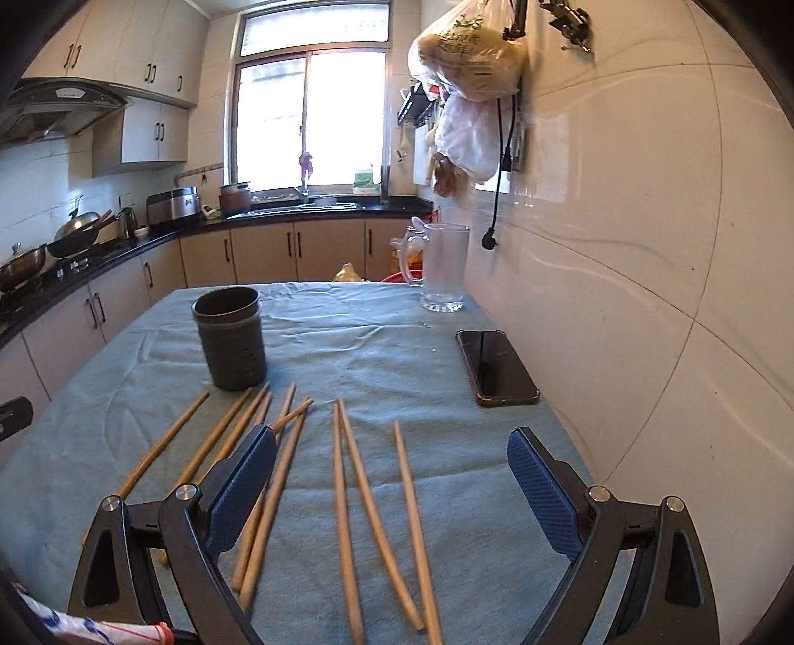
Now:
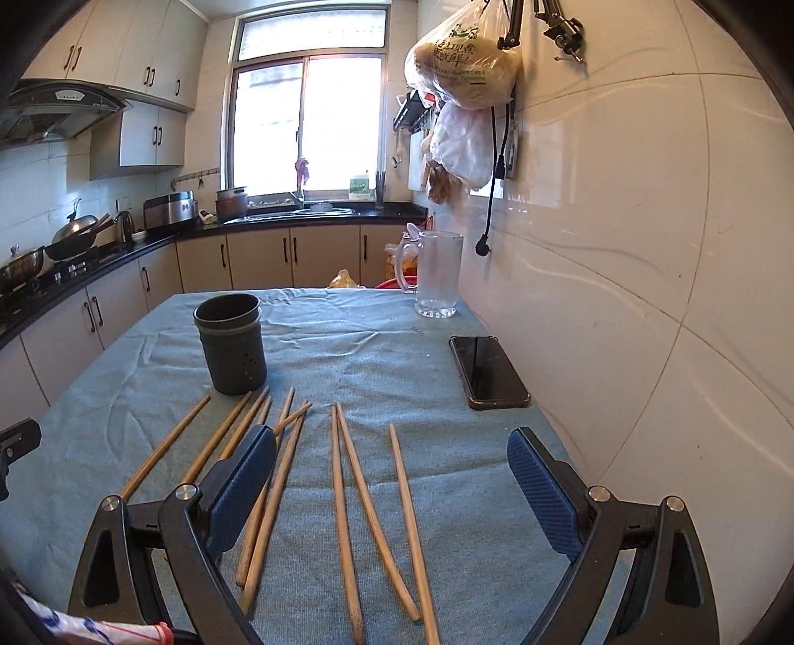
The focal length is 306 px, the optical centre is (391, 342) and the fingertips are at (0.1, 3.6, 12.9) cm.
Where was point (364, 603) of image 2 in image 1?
[366, 610]
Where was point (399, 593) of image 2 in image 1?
[402, 600]
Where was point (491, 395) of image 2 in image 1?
[498, 391]
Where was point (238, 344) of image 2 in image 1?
[237, 338]
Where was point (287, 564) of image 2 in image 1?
[285, 569]
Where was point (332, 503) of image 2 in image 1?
[333, 505]
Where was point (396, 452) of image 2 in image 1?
[400, 451]
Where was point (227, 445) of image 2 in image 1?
[225, 443]
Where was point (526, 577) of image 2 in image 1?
[535, 583]
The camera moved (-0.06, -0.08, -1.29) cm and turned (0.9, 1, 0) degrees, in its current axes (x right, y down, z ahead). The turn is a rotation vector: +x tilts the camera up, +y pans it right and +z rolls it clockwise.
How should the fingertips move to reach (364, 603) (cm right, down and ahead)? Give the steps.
Match in image 1: (366, 610)
Lens distortion: too large to triangulate
Estimated depth ≈ 14.7 cm
Right of the camera ≈ -1.8 cm
Down from the camera ≈ 17.3 cm
Offset = (right, down, depth) − fingertips = (-1.8, 17.3, 14.7) − (0.1, 3.6, 12.9) = (-1.9, 13.7, 1.8) cm
If I closed now, would that point be between the fingertips? no
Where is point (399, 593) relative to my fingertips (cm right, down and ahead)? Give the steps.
Match in image 1: (402, 600)
Lens distortion: too large to triangulate
Estimated depth ≈ 15.0 cm
Right of the camera ≈ 0.5 cm
Down from the camera ≈ 16.4 cm
Offset = (right, down, depth) − fingertips = (0.5, 16.4, 15.0) − (0.1, 3.6, 12.9) = (0.4, 12.8, 2.1) cm
If I closed now, would that point be between the fingertips? no
